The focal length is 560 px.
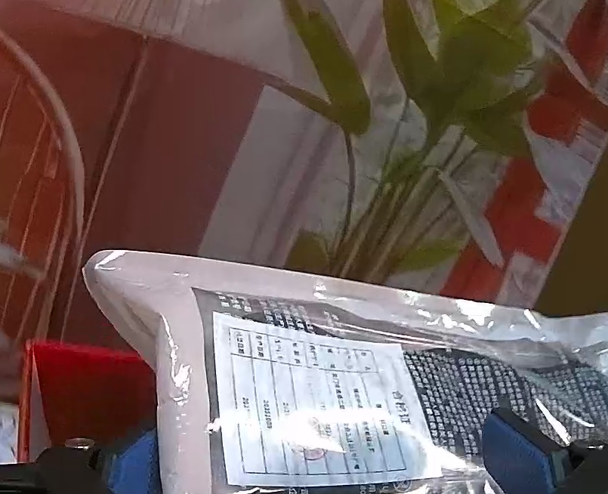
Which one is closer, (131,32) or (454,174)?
(131,32)

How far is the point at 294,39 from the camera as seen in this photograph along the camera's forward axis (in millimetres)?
441

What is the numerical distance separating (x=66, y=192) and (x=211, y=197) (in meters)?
0.13

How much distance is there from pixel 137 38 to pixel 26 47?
0.298 feet

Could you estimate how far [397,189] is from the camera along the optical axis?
1.743 ft

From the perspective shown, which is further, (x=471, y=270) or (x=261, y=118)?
(x=471, y=270)

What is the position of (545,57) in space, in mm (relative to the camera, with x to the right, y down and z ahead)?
(234, -189, 498)

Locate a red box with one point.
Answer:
[87,398]

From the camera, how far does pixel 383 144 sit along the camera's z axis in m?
0.51

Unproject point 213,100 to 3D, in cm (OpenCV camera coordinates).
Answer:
(-7.4, -12.0, 44.9)

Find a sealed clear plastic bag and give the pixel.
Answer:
(344,413)

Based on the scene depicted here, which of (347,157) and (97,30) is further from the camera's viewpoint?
(347,157)

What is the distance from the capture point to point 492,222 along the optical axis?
56.6 centimetres

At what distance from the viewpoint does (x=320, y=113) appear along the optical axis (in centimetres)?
47.9

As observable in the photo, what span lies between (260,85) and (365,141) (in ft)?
0.36

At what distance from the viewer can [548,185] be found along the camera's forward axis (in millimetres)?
562

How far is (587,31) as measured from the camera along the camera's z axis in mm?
492

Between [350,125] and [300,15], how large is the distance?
4.30 inches

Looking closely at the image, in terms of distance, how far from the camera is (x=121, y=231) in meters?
0.48
